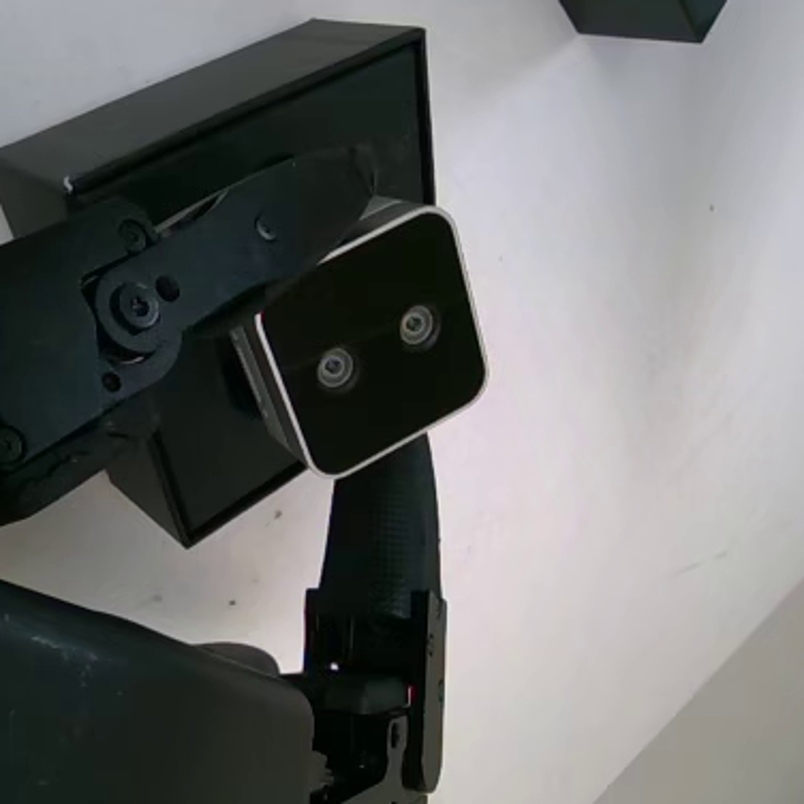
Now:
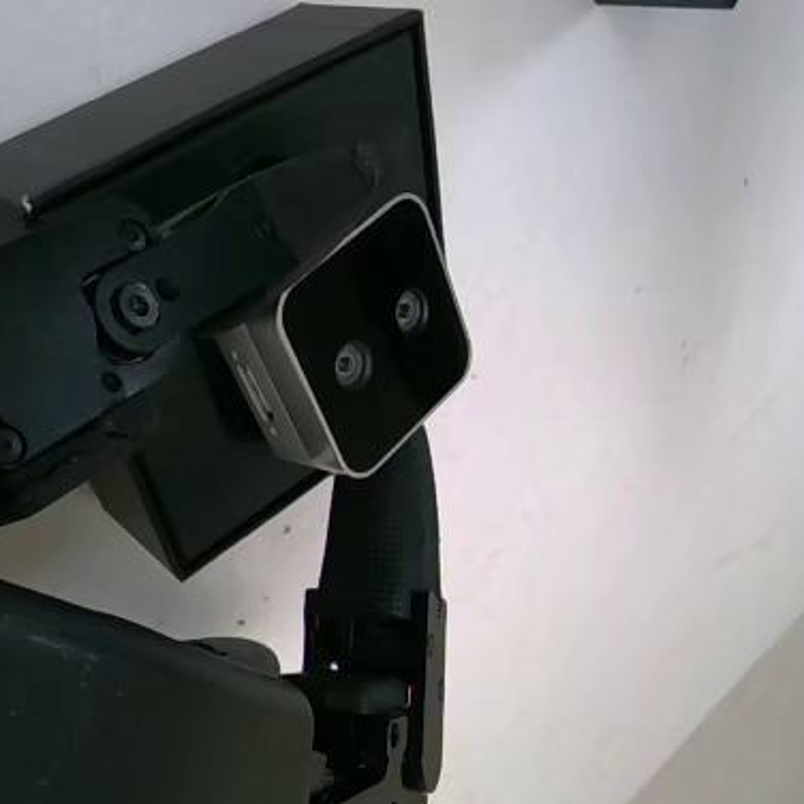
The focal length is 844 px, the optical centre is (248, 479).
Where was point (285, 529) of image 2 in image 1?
[276, 513]
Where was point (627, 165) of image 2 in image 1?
[604, 184]
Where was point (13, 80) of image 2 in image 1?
[50, 75]
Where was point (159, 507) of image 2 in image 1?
[170, 476]
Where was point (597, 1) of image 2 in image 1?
[579, 30]
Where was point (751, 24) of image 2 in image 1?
[720, 58]
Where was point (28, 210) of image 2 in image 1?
[69, 190]
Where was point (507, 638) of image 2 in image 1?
[482, 633]
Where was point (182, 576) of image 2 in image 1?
[188, 543]
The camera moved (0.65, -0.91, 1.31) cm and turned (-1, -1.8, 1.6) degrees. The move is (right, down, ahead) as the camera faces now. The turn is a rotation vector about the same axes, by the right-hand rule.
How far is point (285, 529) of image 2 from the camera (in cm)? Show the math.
In image 1: (276, 513)
Lens distortion: small
With the camera's turn undone = (276, 513) rotated by (1, 1.8, -1.6) degrees = (303, 497)
Shift in y = 497 - 529 = -32 px
Pixels from centre = 497 - 479 = 18 px
Depth = (focal length * move down - pixels from centre * move ahead) / shift = (844 * (-0.91) - 18 * 1.31) / (-32) = (-768.04 - 23.58) / (-32) = -791.62 / (-32) = 24.7 cm
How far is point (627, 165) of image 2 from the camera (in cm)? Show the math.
In image 1: (604, 184)
Lens distortion: small
With the camera's turn undone = (604, 184) rotated by (1, 1.8, -1.6) degrees = (629, 153)
Shift in y = 153 - 165 = -12 px
Pixels from centre = 153 - 479 = -326 px
Depth = (focal length * move down - pixels from centre * move ahead) / shift = (844 * (-0.91) - (-326) * 1.31) / (-12) = (-768.04 - (-427.06)) / (-12) = -340.98 / (-12) = 28.4 cm
